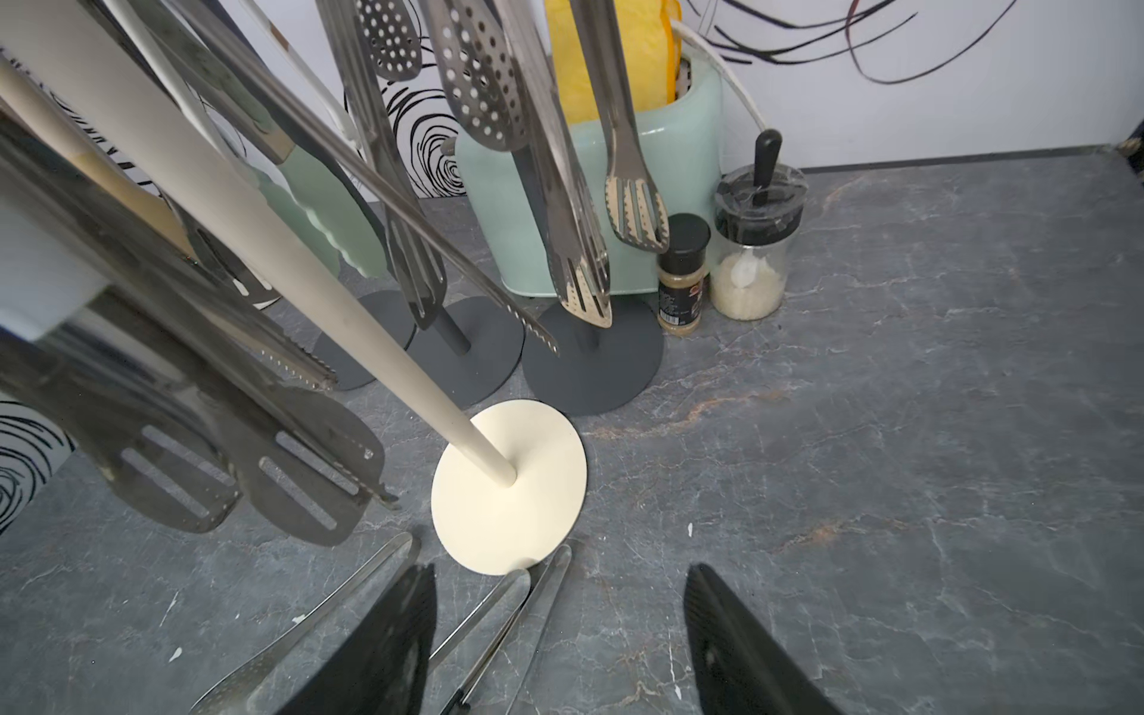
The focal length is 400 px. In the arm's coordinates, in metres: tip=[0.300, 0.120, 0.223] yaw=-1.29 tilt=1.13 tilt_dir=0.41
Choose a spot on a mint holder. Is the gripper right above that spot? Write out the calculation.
Mint holder: pixel (681, 154)
Going straight down, the gripper lands at: (648, 648)
Offset right in the image: about 0.070 m
Offset up in the image: about 0.271 m
Image right, in the arm's axes = (cos(yaw), sin(yaw)) = (cos(-1.29), sin(-1.29)) = (0.277, -0.961)
Image up, in the arm's axes = (-sin(yaw), cos(yaw)) = (0.961, 0.277)
Move = offset right * image right + offset up * image up = 0.070 * (0.277, -0.961) + 0.271 * (0.961, 0.277) = (0.280, 0.008) m
Goal = tip + move = (0.300, 0.120) + (0.280, 0.008) = (0.580, 0.128) m
Length of the move = sqrt(0.280^2 + 0.008^2) = 0.280 m
Lined up (within 0.02 m)? 0.280 >= 0.02, so no
